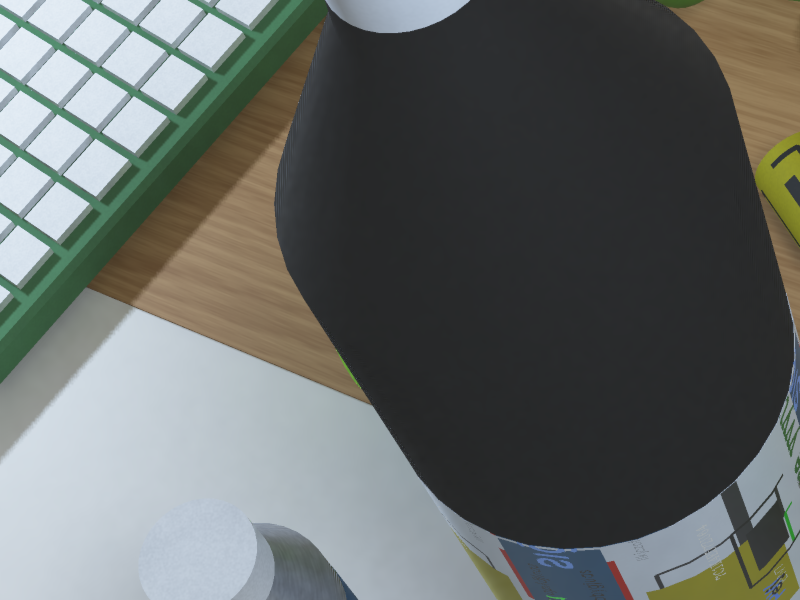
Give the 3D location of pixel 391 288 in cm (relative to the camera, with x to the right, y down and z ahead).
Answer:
(-0.1, -0.2, 39.0)

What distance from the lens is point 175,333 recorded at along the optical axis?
70.4 centimetres

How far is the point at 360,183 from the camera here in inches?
15.01

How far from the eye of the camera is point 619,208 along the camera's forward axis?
0.381 meters

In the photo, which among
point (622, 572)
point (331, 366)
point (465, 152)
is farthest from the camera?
point (331, 366)

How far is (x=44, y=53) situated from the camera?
2.468 feet

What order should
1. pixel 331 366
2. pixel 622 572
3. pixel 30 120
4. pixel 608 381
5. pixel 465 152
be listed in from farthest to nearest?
pixel 30 120, pixel 331 366, pixel 622 572, pixel 608 381, pixel 465 152

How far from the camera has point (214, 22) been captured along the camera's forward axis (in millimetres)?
738

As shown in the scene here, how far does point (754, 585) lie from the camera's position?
1.624ft

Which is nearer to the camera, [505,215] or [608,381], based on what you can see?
[505,215]

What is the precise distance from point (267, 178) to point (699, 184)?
13.56 inches

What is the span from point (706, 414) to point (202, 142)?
33.2 centimetres

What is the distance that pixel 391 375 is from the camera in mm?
406

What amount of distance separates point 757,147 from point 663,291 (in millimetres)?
296

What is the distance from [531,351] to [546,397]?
14 mm

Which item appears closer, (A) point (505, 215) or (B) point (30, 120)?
(A) point (505, 215)

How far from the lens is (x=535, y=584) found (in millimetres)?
483

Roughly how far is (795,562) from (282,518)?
199 millimetres

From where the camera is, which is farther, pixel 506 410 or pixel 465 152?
pixel 506 410

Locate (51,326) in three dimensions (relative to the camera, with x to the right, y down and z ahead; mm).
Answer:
(-112, 8, 718)

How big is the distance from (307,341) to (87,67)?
0.435 ft

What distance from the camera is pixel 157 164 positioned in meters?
0.720

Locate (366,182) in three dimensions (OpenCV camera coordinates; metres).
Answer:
(-0.006, -0.020, 0.380)
